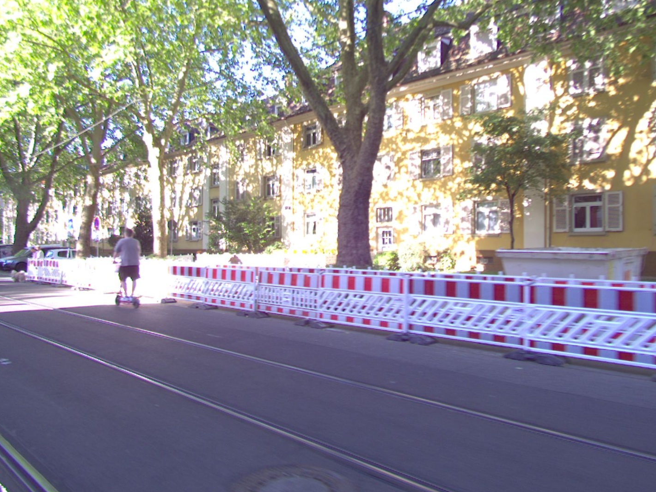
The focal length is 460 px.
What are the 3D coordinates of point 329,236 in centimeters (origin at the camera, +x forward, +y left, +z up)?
(2927, -11, 56)

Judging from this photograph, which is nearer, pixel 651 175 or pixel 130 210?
pixel 651 175

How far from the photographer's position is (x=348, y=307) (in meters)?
10.8

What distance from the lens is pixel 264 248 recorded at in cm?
3135

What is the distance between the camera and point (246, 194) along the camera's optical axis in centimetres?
3580

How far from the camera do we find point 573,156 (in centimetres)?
1958

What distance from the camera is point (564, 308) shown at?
624 cm

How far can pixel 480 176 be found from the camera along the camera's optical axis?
62.1 feet

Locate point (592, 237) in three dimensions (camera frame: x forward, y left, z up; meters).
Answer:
(19.12, -11.09, 0.33)

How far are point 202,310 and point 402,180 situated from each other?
644 inches

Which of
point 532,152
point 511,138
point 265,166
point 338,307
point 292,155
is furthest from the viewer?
point 265,166

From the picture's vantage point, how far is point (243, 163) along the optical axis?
3616 centimetres

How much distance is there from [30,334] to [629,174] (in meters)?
20.5

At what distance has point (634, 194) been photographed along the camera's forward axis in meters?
18.1

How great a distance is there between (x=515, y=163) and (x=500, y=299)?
38.1ft

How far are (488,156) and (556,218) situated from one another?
470 cm

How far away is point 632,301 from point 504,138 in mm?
13804

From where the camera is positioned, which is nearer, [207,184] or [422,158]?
[422,158]

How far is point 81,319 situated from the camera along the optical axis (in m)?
10.3

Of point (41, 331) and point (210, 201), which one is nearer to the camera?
point (41, 331)

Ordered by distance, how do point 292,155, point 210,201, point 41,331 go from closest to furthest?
point 41,331 < point 292,155 < point 210,201

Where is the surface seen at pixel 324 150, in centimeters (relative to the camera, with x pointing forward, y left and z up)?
(2955, 23, 600)

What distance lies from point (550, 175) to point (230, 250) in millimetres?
20749
